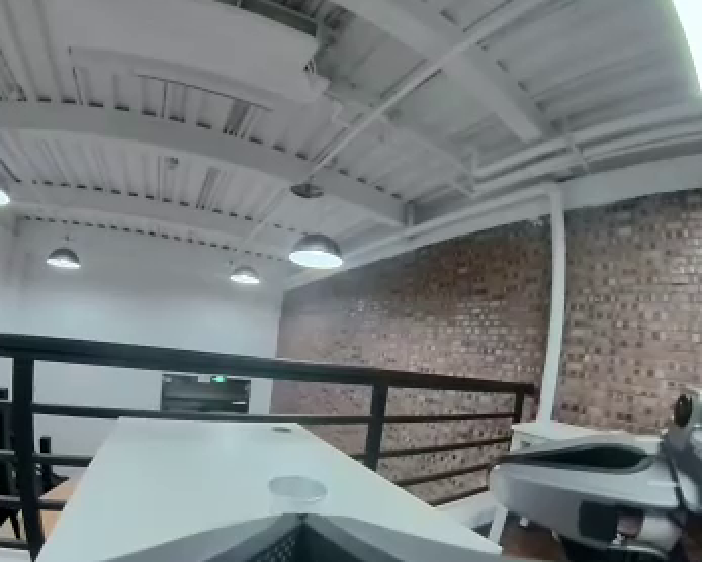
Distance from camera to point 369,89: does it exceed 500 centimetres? Nope
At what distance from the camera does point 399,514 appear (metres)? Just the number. 0.425
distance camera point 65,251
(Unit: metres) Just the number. 3.515
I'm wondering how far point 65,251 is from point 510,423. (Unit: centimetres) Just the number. 600.6
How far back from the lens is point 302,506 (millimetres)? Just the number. 287
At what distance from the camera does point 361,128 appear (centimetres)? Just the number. 222.0
